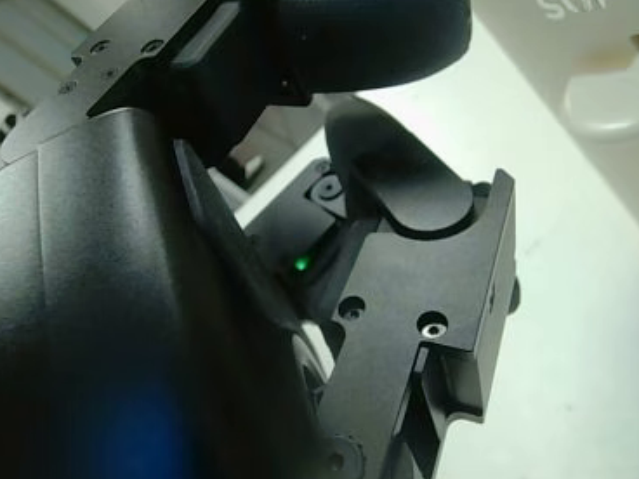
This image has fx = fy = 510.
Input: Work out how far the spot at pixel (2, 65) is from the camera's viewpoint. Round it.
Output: 286 centimeters
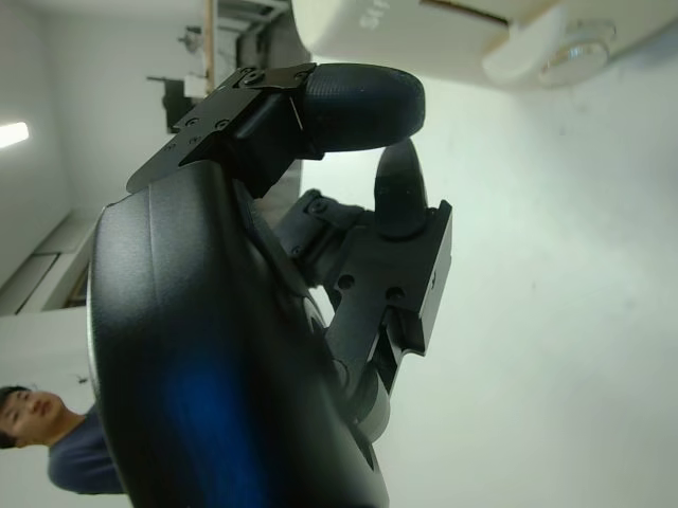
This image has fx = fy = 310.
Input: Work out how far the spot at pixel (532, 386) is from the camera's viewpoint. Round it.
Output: 24 centimeters
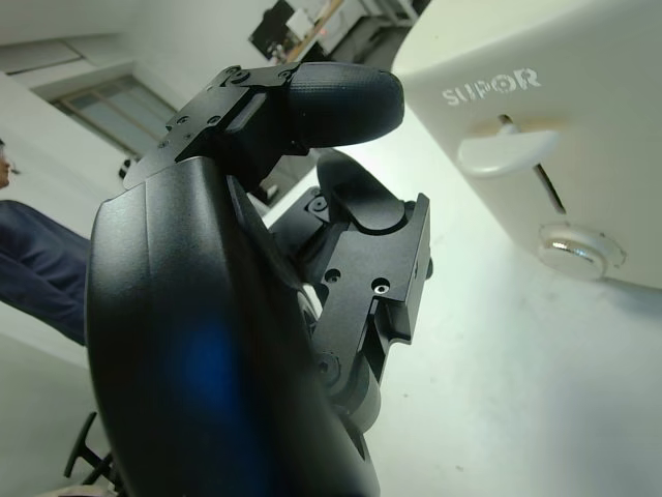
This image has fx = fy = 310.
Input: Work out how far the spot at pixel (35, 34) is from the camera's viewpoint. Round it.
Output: 240 centimeters
